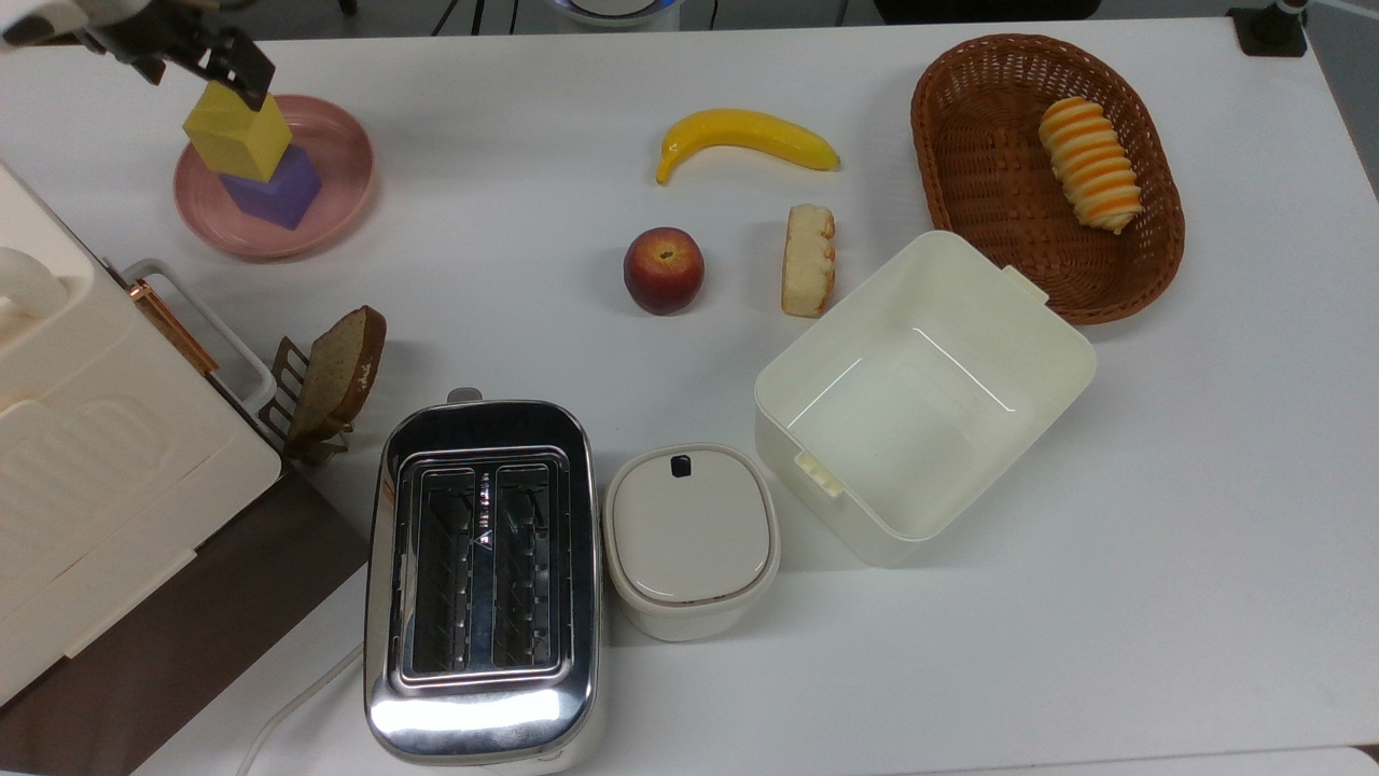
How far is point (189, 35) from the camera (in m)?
0.73
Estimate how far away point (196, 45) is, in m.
0.74
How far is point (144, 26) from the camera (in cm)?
68.6
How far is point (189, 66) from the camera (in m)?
0.76
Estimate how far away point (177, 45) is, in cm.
73.5
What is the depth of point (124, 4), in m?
0.65
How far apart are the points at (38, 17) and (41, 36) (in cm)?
1.9
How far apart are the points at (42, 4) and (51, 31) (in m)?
0.03
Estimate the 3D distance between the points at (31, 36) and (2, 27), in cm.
1.8
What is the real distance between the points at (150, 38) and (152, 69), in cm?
14.5
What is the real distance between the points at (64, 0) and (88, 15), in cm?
2.0
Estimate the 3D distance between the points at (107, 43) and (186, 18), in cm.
5.8
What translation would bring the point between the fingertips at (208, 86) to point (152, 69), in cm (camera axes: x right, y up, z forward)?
-4.2, 1.1, -1.2
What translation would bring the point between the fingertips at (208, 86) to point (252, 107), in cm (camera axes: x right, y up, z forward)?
4.3, -2.1, -1.0
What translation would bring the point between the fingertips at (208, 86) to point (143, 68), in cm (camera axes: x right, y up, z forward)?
-4.2, 0.8, -2.5
